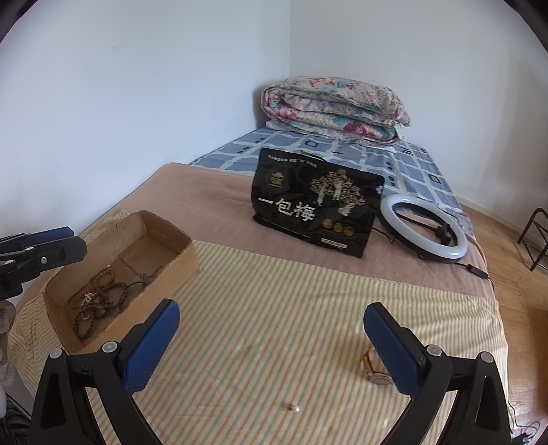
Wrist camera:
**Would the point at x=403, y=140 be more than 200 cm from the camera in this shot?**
no

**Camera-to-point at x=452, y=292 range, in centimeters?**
30.5 cm

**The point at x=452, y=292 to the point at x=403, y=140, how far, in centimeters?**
132.0 cm

